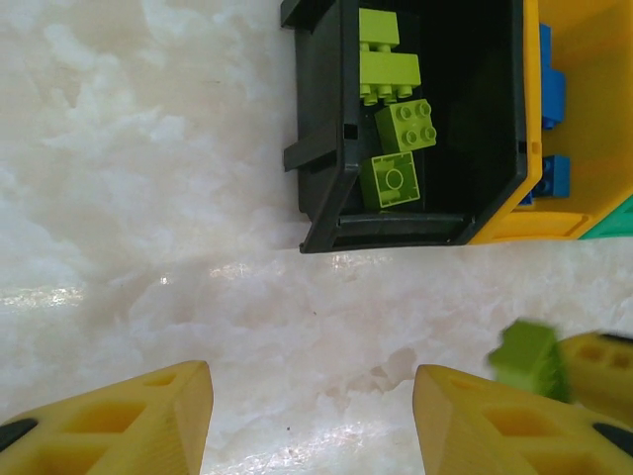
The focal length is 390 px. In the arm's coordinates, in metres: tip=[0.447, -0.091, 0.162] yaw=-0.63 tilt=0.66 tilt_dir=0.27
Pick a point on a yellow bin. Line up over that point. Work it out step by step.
Yellow bin: at (591, 32)
Going straight down, the gripper lands at: (202, 310)
Offset right in the image ≈ 0.263 m
Offset up in the image ≈ 0.198 m
Image right, in the arm's axes = (cos(yaw), sin(yaw)) = (cos(-0.63), sin(-0.63)) = (0.808, -0.589)
Image up, in the arm's axes = (-sin(yaw), cos(yaw)) = (0.589, 0.808)
Move = offset right × image right + offset up × image up = 0.263 × (0.808, -0.589) + 0.198 × (0.589, 0.808) = (0.329, 0.005) m
New position = tip + move = (0.447, -0.091) + (0.329, 0.005) = (0.776, -0.086) m
Length of the move = √(0.329² + 0.005²) = 0.329 m
Already lined up (within 0.02 m)? 0.329 ≥ 0.02, so no
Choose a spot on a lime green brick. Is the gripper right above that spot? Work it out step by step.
Lime green brick: at (388, 177)
Going straight down, the gripper lands at: (202, 310)
Offset right in the image ≈ 0.113 m
Offset up in the image ≈ 0.084 m
Image right, in the arm's axes = (cos(yaw), sin(yaw)) = (cos(-0.63), sin(-0.63)) = (0.808, -0.589)
Image up, in the arm's axes = (-sin(yaw), cos(yaw)) = (0.589, 0.808)
Move = offset right × image right + offset up × image up = 0.113 × (0.808, -0.589) + 0.084 × (0.589, 0.808) = (0.141, 0.001) m
New position = tip + move = (0.447, -0.091) + (0.141, 0.001) = (0.588, -0.090) m
Length of the move = √(0.141² + 0.001²) = 0.141 m
Lined up (within 0.02 m)? 0.141 ≥ 0.02, so no
